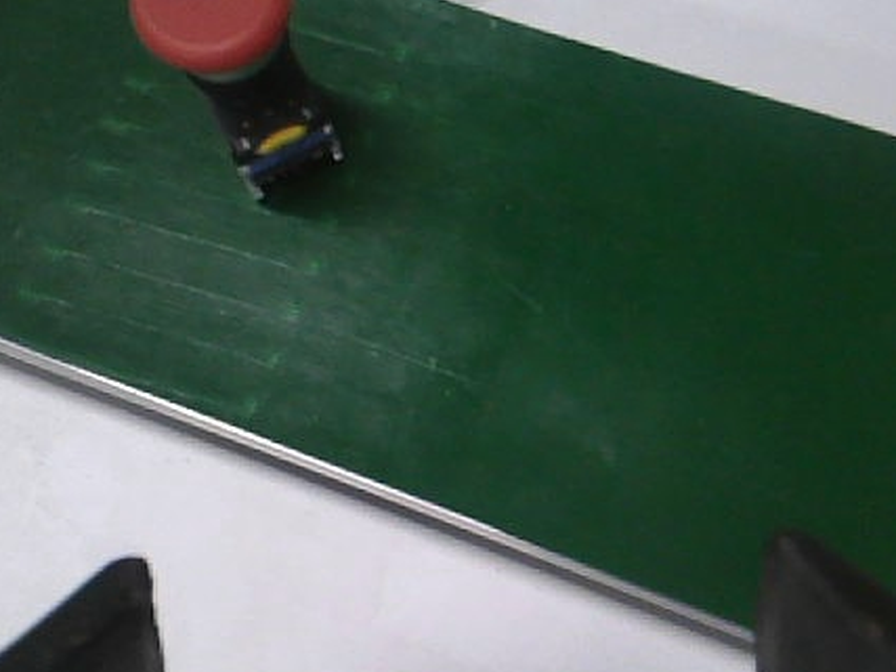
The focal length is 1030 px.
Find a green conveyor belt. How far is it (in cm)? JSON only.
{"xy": [649, 316], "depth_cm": 29.1}
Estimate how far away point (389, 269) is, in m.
0.299
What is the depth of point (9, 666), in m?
0.089
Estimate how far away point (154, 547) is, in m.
0.351
